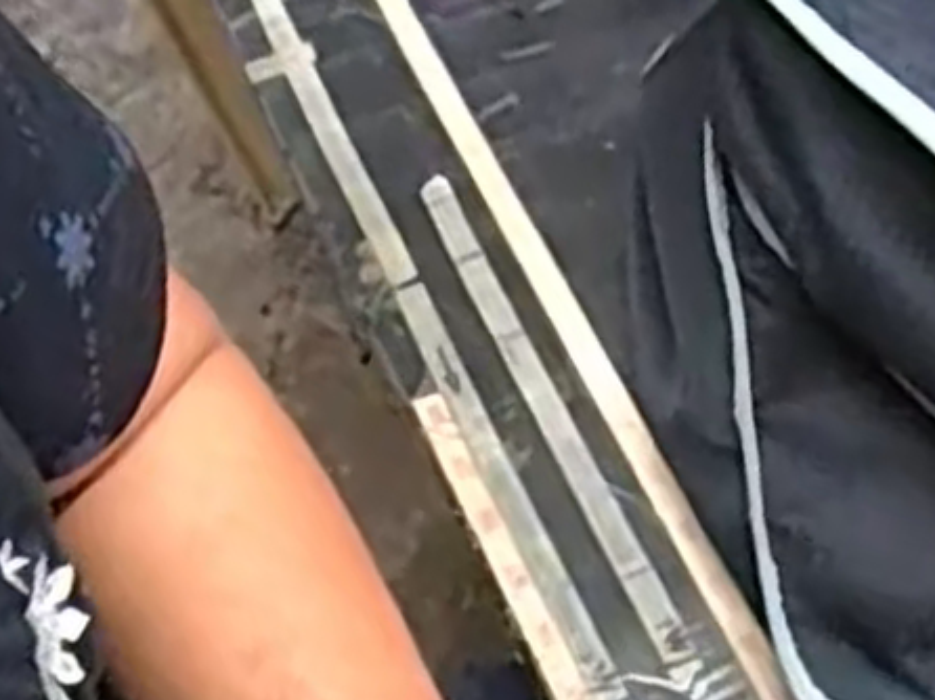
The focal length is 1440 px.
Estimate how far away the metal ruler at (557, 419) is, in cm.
55.3
